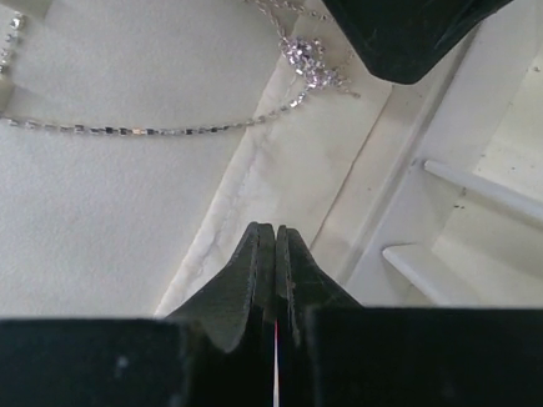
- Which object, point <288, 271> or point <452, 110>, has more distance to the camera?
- That would be point <452, 110>.
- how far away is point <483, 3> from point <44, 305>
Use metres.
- I'd say 0.146 metres.
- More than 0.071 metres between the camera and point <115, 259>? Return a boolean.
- True
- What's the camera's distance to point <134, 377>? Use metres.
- Its depth is about 0.033 metres.
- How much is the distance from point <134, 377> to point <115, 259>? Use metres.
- Somewhere around 0.134 metres.
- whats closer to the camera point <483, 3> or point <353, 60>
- Closer: point <483, 3>
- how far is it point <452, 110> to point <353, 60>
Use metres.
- About 0.042 metres.
